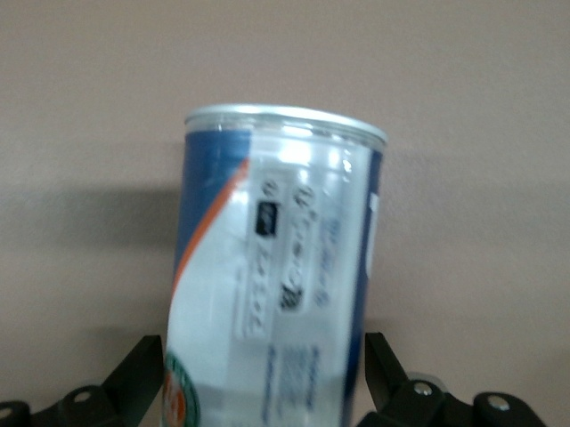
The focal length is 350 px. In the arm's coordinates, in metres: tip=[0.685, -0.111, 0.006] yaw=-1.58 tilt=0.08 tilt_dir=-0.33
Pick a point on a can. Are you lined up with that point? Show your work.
Can: pixel (275, 266)
Spot straight below the gripper: (264, 340)
Offset right in the picture ≈ 0.007 m
Offset up in the picture ≈ 0.047 m
Picture right, in the arm's axes = (cos(yaw), sin(yaw)) = (cos(-1.58), sin(-1.58)) = (-0.009, -1.000)
Picture up, in the arm's axes = (-sin(yaw), cos(yaw)) = (1.000, -0.009)
Move = offset right × picture right + offset up × picture up = 0.007 × (-0.009, -1.000) + 0.047 × (1.000, -0.009) = (0.047, -0.007) m
Target = tip + move = (0.685, -0.111) + (0.047, -0.007) = (0.732, -0.118) m
Length of the move = √(0.047² + (-0.007)²) = 0.048 m
Lined up (within 0.02 m)? 0.048 ≥ 0.02, so no
